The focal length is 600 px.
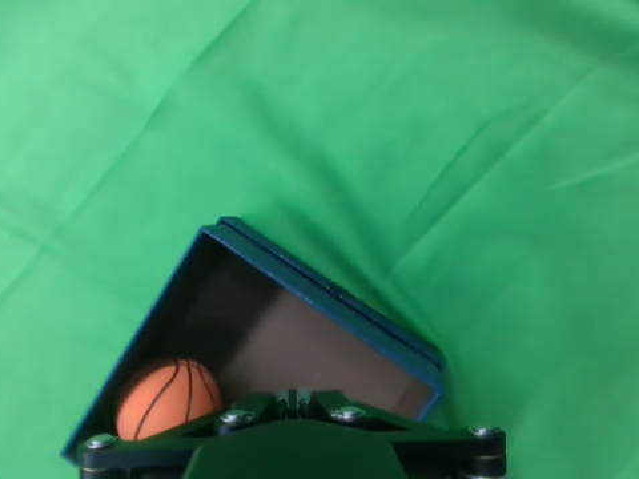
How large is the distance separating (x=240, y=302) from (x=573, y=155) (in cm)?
22.0

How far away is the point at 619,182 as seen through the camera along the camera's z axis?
1.175 ft

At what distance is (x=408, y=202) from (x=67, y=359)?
24.6cm

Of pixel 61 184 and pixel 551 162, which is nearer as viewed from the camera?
pixel 551 162

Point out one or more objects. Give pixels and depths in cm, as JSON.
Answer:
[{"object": "orange basketball", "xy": [168, 398], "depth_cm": 32.9}]

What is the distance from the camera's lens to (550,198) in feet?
1.188

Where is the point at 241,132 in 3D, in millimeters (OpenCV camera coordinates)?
(-49, -68, 378)

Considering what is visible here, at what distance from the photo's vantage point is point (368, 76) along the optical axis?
1.209 ft

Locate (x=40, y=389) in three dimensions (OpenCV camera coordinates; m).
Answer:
(-0.186, 0.100, 0.400)

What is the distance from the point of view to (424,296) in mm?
371

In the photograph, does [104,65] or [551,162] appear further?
[104,65]

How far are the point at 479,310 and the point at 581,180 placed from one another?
0.318 feet

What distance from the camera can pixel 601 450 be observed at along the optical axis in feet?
1.201

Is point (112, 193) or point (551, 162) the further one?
point (112, 193)

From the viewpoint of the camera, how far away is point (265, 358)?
14.90 inches

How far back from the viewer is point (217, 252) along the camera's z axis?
377 mm

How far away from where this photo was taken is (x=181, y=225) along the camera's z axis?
38.5 centimetres

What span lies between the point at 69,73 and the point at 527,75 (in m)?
0.287
